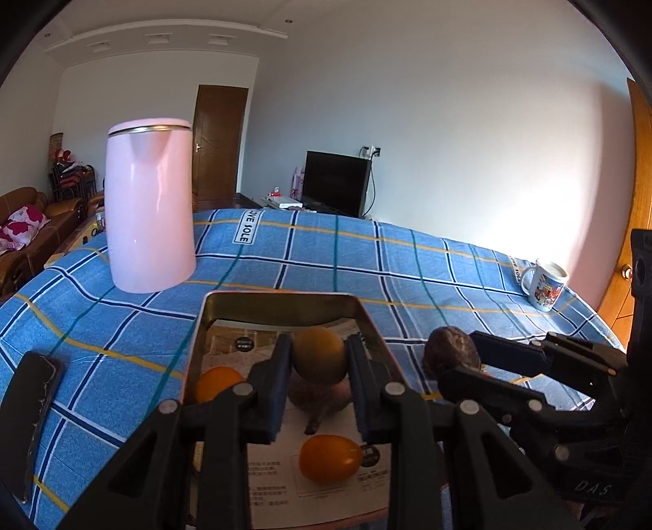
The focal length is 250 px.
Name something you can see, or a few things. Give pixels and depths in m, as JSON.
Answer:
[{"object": "yellow-green fruit", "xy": [319, 354], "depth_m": 0.105}, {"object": "open tin", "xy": [281, 300], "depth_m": 0.239}, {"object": "blue checked counter", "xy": [408, 261], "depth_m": 0.426}]

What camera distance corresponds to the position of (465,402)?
0.216 feet

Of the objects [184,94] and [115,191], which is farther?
[184,94]

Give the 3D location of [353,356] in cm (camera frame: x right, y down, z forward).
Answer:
(1.5, 3.2, 10.0)

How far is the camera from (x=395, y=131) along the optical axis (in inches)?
56.50

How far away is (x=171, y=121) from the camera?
205 millimetres

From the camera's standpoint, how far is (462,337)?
110 mm

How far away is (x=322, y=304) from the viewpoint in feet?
0.82

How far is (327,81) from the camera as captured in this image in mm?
1854

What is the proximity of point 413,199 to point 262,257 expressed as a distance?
1.36 m

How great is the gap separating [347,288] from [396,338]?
113 mm

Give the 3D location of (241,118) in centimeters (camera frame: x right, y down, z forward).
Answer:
(-132.7, -277.3, 349.6)

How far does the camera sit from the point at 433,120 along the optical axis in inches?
46.38

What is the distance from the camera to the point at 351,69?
1582 mm

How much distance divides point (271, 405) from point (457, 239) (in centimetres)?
145.2

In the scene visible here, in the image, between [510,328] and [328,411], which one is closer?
[328,411]

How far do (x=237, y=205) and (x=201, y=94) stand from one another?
209.2cm

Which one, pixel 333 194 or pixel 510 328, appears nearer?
pixel 510 328
